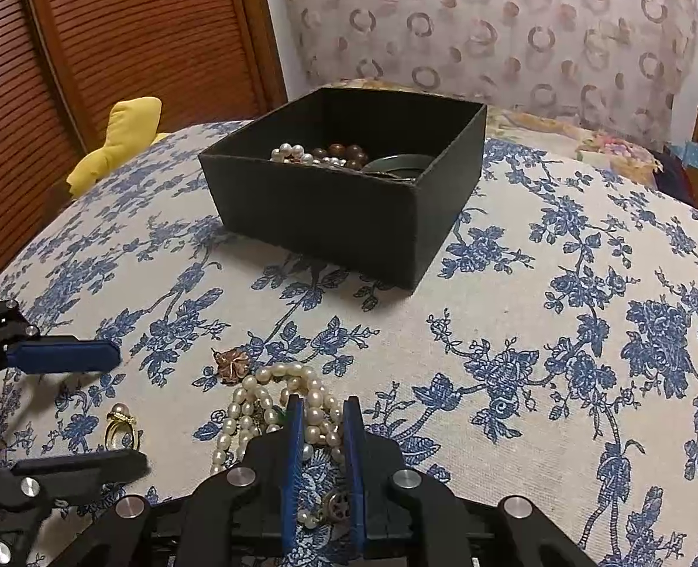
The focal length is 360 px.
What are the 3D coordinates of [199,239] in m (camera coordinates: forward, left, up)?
(0.221, 0.097, 0.030)

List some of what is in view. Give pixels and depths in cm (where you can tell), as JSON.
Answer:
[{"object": "black box", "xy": [342, 205], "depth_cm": 15.4}, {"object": "pearl necklace", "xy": [266, 411]}, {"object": "wooden shutter door", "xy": [33, 70]}, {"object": "yellow cushion", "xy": [121, 141], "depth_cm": 52.4}]

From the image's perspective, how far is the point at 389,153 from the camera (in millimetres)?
256

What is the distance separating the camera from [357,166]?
0.24 metres

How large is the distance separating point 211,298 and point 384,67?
82.82 inches

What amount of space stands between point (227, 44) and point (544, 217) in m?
1.23

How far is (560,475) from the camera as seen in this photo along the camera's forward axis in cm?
10.0

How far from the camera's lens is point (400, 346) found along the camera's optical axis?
0.487 feet

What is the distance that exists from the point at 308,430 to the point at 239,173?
0.13 metres

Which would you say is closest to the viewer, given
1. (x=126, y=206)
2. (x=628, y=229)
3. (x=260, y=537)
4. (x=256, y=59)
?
(x=260, y=537)

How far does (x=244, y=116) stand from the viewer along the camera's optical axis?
1182 millimetres

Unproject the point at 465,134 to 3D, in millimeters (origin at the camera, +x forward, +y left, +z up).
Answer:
(168, -60, 77)

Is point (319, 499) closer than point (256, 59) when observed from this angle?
Yes

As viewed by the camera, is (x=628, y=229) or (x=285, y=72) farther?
(x=285, y=72)

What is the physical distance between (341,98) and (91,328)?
23.5 cm

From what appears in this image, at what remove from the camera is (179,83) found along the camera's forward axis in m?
0.88

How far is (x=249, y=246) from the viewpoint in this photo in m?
0.21

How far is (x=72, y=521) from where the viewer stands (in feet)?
0.31
